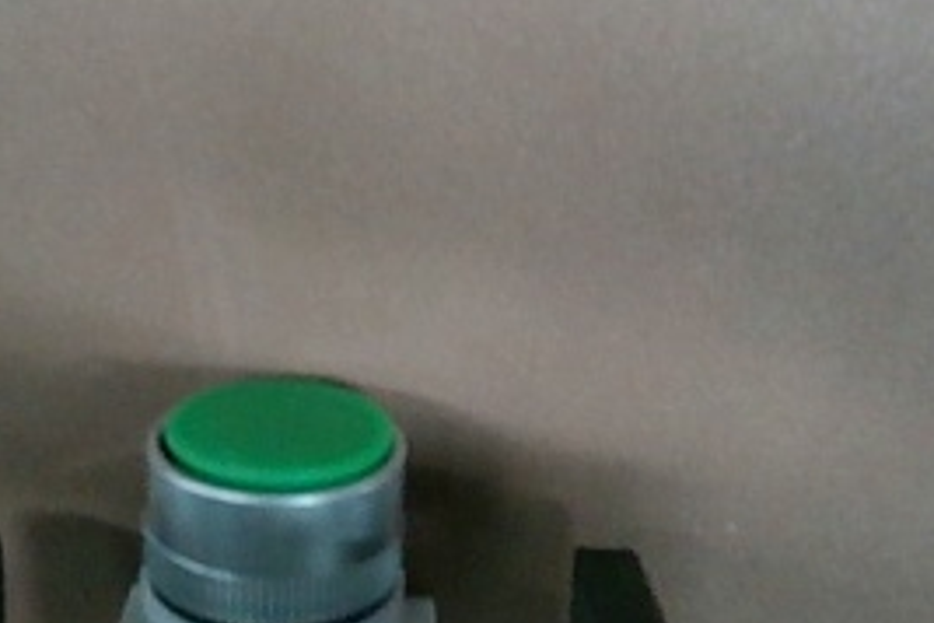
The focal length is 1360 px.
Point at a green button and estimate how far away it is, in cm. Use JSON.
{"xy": [246, 435], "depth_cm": 13.8}
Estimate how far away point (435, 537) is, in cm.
15.7
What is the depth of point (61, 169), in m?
0.148
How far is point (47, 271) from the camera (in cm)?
15.1
